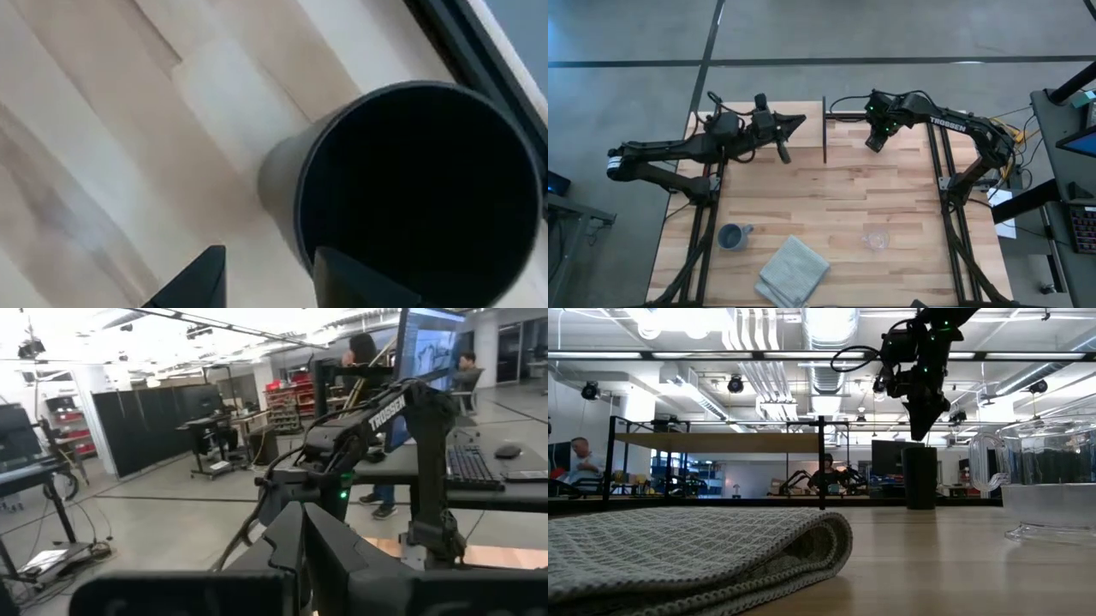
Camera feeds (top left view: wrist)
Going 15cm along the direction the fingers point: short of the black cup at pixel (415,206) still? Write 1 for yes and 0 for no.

0

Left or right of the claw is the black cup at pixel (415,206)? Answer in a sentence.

In this image, the black cup at pixel (415,206) sits on the gripper's right.

